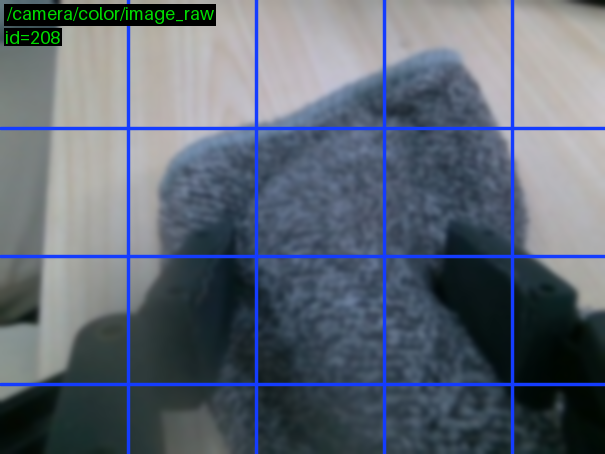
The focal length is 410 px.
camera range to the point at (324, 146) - 11.0cm
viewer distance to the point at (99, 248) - 13.9cm
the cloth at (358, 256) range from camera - 8.3cm
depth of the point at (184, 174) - 10.7cm
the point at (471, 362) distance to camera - 7.4cm
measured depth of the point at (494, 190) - 10.9cm
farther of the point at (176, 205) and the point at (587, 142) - The point at (587, 142)
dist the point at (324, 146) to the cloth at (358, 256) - 3.9cm
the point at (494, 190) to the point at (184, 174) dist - 8.2cm
